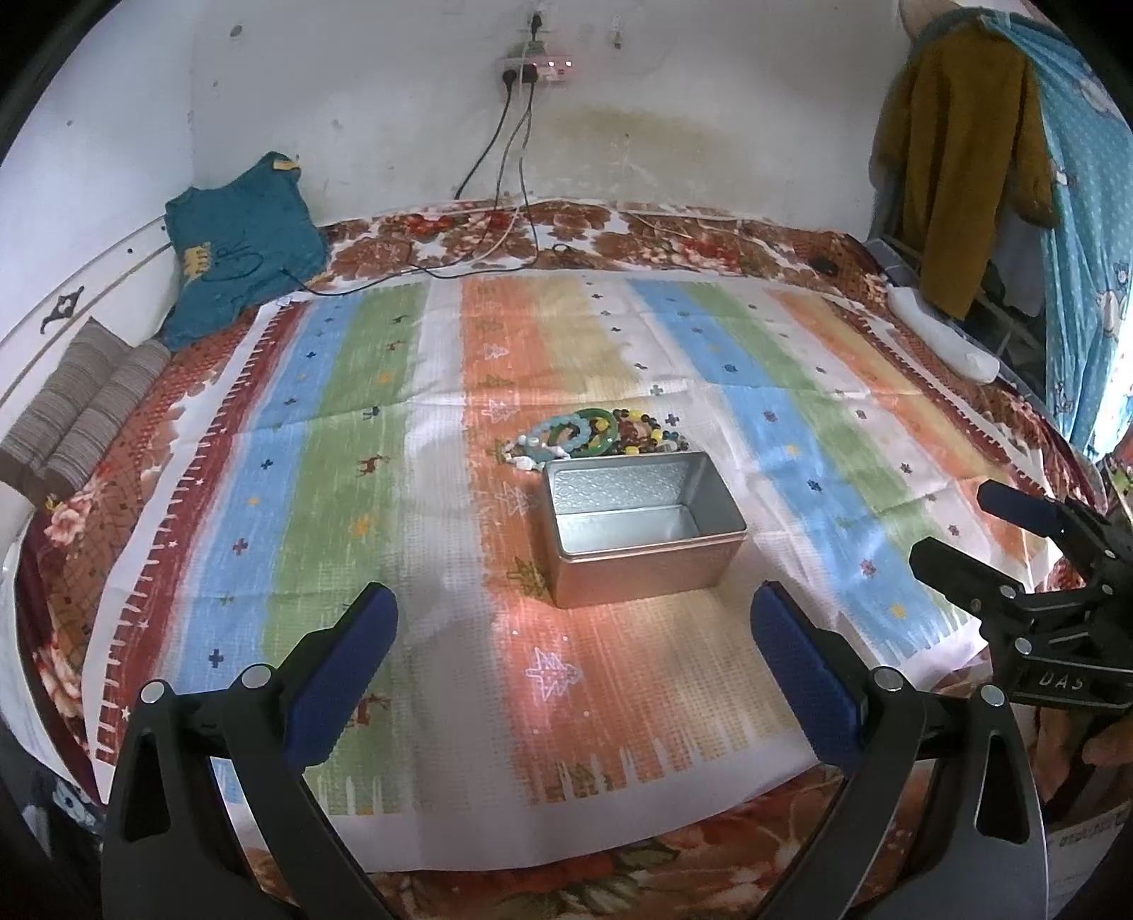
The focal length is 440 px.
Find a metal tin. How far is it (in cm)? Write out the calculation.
Position in the image: (646, 525)
Endpoints: (634, 456), (653, 595)
Span in pixels = sqrt((653 - 634)**2 + (595 - 456)**2) = 140 px
Actual span ~ 11.3 cm
Distance = focal length * actual span / span in pixels = 440 * 11.3 / 140 = 35.5 cm
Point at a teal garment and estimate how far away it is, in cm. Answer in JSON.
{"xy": [246, 240], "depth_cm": 66.6}
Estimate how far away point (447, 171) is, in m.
0.893
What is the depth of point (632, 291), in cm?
76.1
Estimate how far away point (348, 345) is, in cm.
56.1
